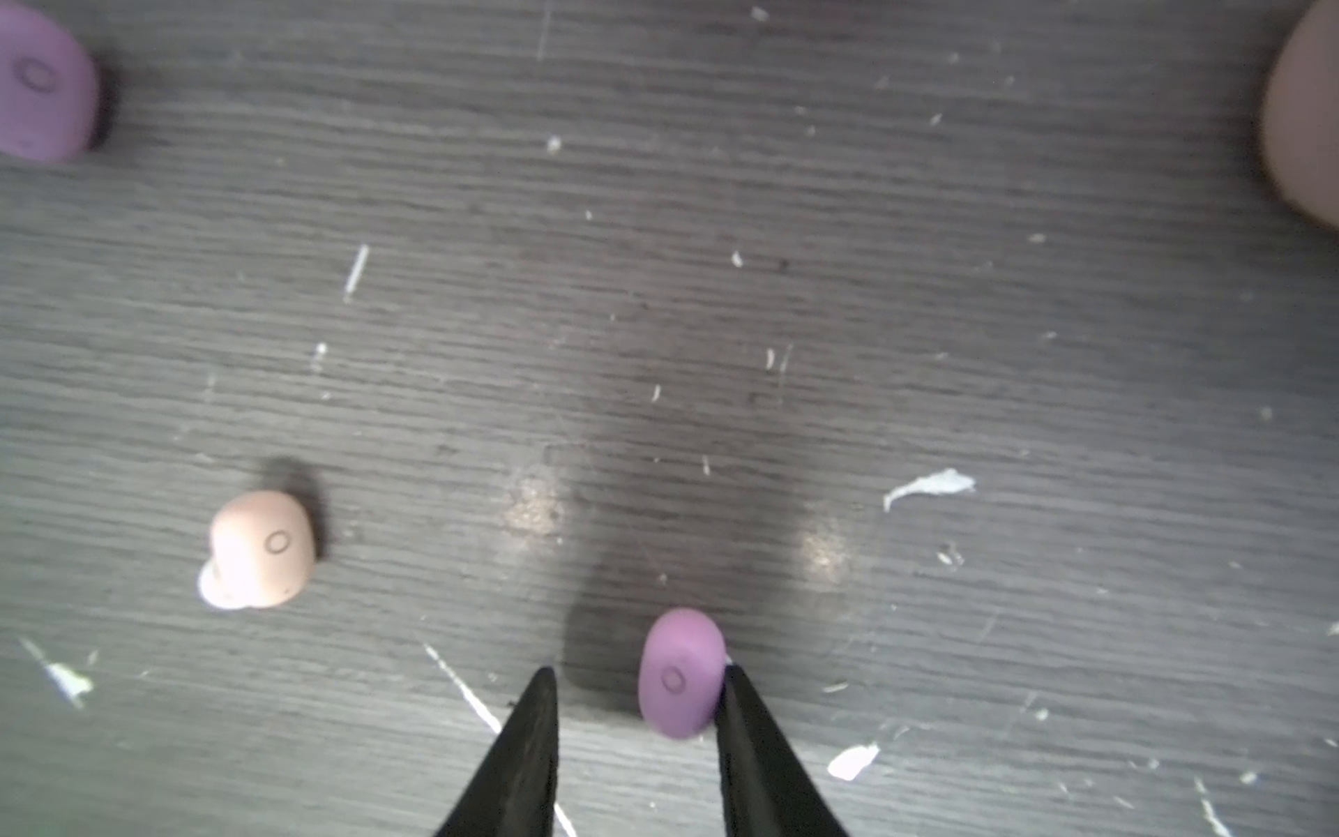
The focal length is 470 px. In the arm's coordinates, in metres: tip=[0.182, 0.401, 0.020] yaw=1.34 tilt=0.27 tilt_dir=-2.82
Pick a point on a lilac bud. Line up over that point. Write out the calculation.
Lilac bud: pixel (682, 674)
Going straight down, the gripper lands at: (634, 691)
Error right in the image ≈ 0.009 m
Error up in the image ≈ 0.008 m
Image right, in the arm's axes = (cos(yaw), sin(yaw)) = (cos(1.34), sin(1.34)) = (0.229, 0.973)
Image up, in the arm's axes = (-sin(yaw), cos(yaw)) = (-0.973, 0.229)
Move = error right × image right + error up × image up = 0.009 × (0.229, 0.973) + 0.008 × (-0.973, 0.229) = (-0.006, 0.011) m
Goal = tip + move = (0.182, 0.401) + (-0.006, 0.011) = (0.176, 0.412) m
Length of the move = √((-0.006)² + 0.011²) = 0.013 m
Lined up before moving (within 0.02 m)? 0.013 < 0.02, so yes
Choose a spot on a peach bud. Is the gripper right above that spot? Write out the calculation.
Peach bud: pixel (257, 548)
Going straight down, the gripper lands at: (634, 691)
Error right in the image ≈ -0.071 m
Error up in the image ≈ 0.030 m
Image right, in the arm's axes = (cos(yaw), sin(yaw)) = (cos(1.34), sin(1.34)) = (0.229, 0.973)
Image up, in the arm's axes = (-sin(yaw), cos(yaw)) = (-0.973, 0.229)
Move = error right × image right + error up × image up = -0.071 × (0.229, 0.973) + 0.030 × (-0.973, 0.229) = (-0.045, -0.062) m
Goal = tip + move = (0.182, 0.401) + (-0.045, -0.062) = (0.137, 0.339) m
Length of the move = √((-0.045)² + (-0.062)²) = 0.077 m
Lined up (within 0.02 m)? 0.077 ≥ 0.02, so no
